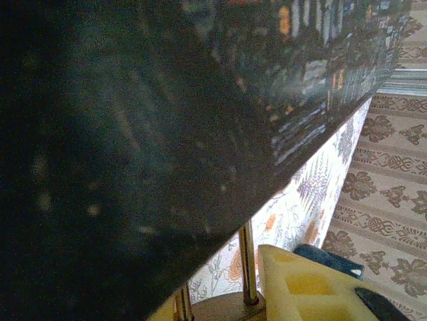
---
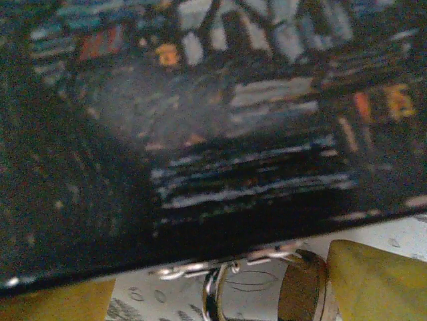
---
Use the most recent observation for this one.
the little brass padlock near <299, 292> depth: 103 millimeters
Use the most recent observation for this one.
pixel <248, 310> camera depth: 108 millimeters
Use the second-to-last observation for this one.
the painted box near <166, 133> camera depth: 44 millimeters
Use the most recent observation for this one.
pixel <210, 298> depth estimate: 104 millimeters
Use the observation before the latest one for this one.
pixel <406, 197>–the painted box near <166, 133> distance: 627 millimeters
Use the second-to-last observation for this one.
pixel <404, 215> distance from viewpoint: 516 millimeters
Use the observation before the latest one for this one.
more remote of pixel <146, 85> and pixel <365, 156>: pixel <365, 156>
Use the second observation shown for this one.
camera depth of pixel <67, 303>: 68 millimeters
